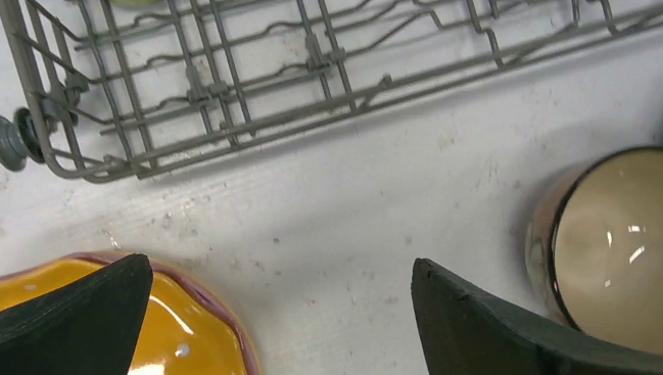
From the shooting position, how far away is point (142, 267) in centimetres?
13.8

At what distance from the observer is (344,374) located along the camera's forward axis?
1.011ft

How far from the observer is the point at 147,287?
0.142 metres

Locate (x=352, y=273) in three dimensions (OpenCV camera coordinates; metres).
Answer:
(0.015, 0.061, 0.312)

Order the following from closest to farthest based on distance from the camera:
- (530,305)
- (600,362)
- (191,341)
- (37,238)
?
(600,362)
(191,341)
(37,238)
(530,305)

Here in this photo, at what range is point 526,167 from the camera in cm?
33.5

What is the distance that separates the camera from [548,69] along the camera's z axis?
341mm

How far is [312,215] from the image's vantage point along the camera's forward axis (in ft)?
1.016

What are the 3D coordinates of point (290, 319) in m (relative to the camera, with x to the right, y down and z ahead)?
(-0.029, 0.093, 0.304)

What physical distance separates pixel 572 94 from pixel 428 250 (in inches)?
6.21

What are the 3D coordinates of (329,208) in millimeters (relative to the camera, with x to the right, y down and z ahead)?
(-2, 15, 312)

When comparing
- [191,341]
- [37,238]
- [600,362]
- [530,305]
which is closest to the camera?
[600,362]

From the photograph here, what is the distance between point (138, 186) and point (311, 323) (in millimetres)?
153

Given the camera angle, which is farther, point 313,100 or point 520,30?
point 520,30

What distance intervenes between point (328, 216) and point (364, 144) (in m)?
0.056

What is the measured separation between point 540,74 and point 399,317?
205mm

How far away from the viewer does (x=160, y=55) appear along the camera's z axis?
0.952 feet

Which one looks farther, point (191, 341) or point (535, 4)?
point (535, 4)

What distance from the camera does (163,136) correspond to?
29.6 cm

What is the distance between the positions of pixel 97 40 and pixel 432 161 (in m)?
0.245

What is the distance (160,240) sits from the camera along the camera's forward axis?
293 millimetres

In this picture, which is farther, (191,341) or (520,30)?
(520,30)

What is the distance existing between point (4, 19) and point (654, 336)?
40.6 centimetres
